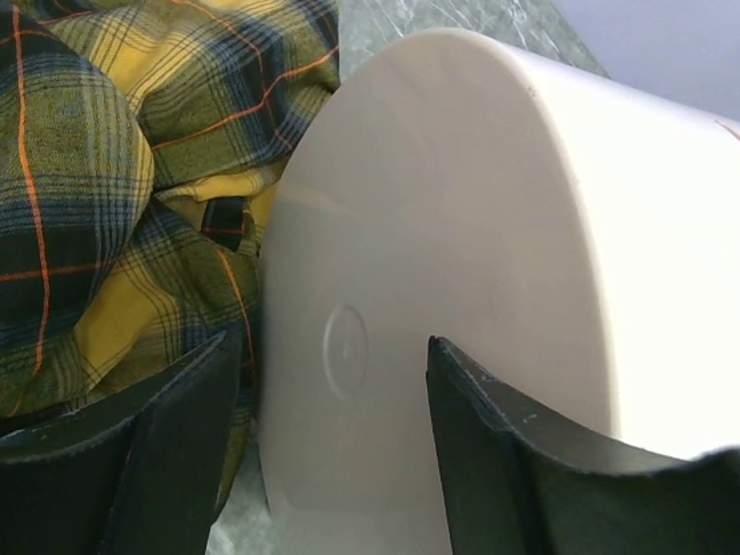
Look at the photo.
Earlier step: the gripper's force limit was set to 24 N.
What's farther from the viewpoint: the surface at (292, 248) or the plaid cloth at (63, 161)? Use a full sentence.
Between the plaid cloth at (63, 161) and the surface at (292, 248), the one that lies farther from the camera is the surface at (292, 248).
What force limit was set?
The force limit was set to 24 N.
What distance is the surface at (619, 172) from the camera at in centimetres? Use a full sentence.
From the lens, the surface at (619, 172) is about 13cm away.
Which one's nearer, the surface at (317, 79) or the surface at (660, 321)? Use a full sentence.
Of the surface at (317, 79) and the surface at (660, 321), the lower depth value goes to the surface at (660, 321).
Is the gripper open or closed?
Open
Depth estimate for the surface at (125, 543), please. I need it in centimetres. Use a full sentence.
From the viewpoint of this photo, the surface at (125, 543) is 8cm away.
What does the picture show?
A large white rounded object lies on its side next to a crumpled yellow, green and navy plaid cloth, with dark gripper fingers in the foreground.
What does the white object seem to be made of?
Smooth plastic
